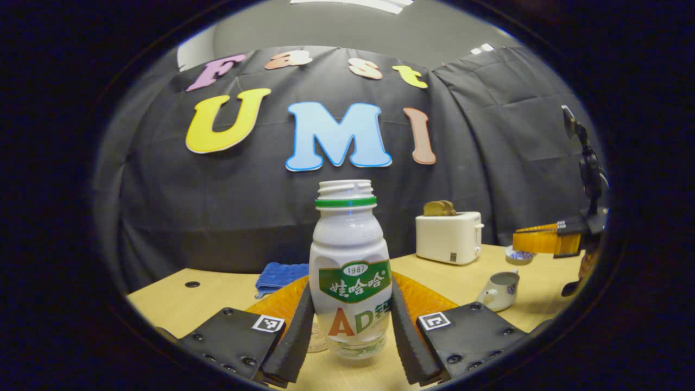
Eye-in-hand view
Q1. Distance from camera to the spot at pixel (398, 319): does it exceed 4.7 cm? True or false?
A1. true

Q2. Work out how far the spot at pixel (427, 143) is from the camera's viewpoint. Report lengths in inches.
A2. It's roughly 27.8 in from the lens.

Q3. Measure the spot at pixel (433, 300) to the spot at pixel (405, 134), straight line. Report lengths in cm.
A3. approx 72.6 cm

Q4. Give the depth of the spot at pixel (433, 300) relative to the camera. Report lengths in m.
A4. Estimated at 0.081 m.

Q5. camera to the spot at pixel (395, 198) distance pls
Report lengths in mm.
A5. 627 mm.

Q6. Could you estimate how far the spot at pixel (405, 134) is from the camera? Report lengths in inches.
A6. I'd say 26.4 in.

